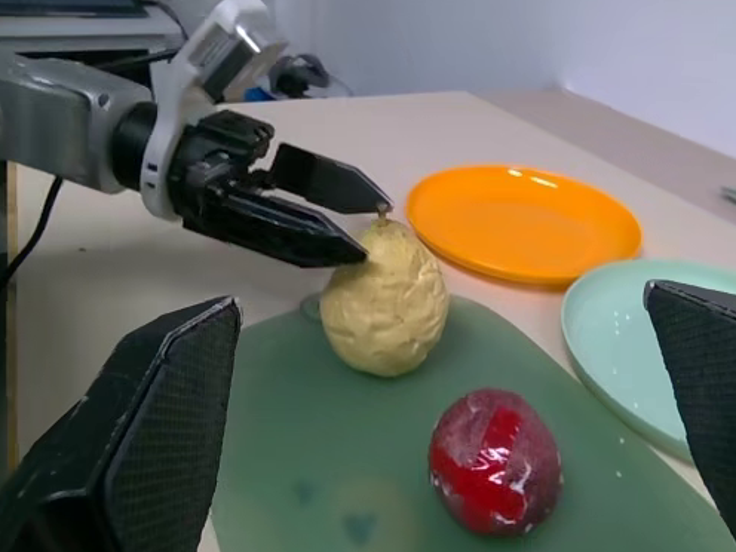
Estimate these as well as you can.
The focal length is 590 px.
Looking at this photo, is the point at (428, 276) farther from the camera than the point at (371, 198)? Return JSON.
Answer: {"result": false}
The point at (140, 514): less than 12 cm from camera? Return JSON.
Answer: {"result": true}
Determine whether the point at (631, 410) is positioned farther from the camera than the point at (253, 291). Return JSON.
Answer: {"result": false}
How far into the scene is the point at (235, 20), counting from the camera (centimetres)? Return JSON.
Answer: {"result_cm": 26.3}
camera to the point at (140, 353) distance pls
Use centimetres. Return JSON.
Answer: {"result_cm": 7.3}
